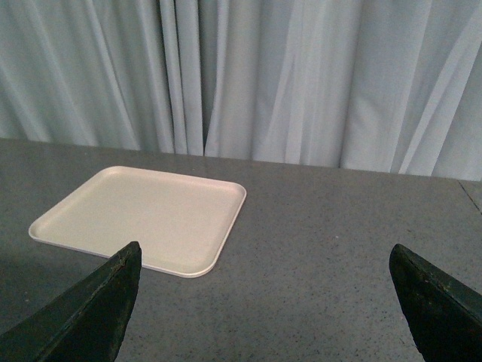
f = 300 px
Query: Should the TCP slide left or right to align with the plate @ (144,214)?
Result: Left.
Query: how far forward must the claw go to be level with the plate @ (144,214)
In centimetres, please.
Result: 33.7 cm.
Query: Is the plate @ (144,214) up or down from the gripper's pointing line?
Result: Down.
